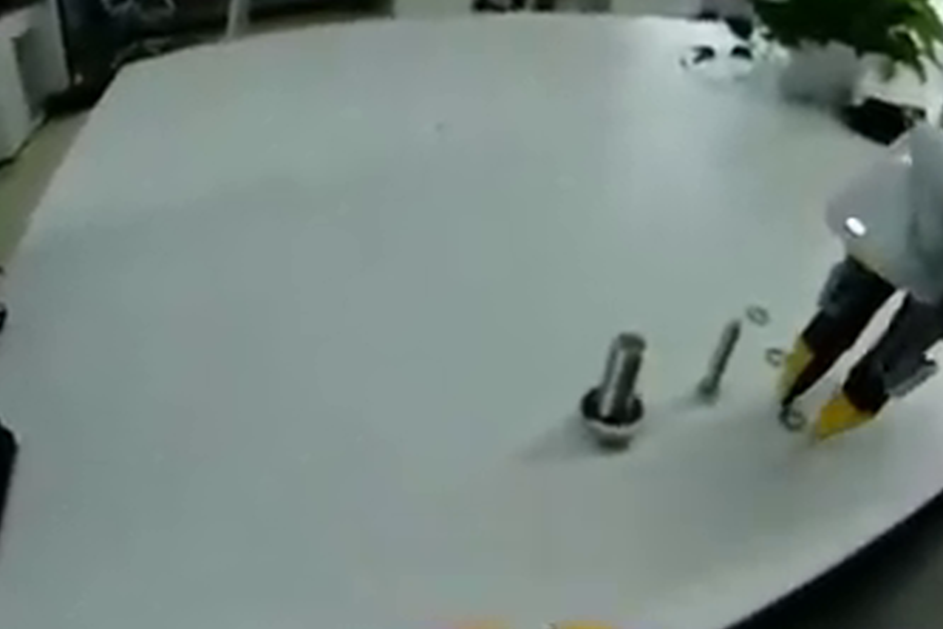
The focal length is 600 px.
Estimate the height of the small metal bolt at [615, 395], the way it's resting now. 6.6 cm.
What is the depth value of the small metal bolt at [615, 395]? 32.2 cm.
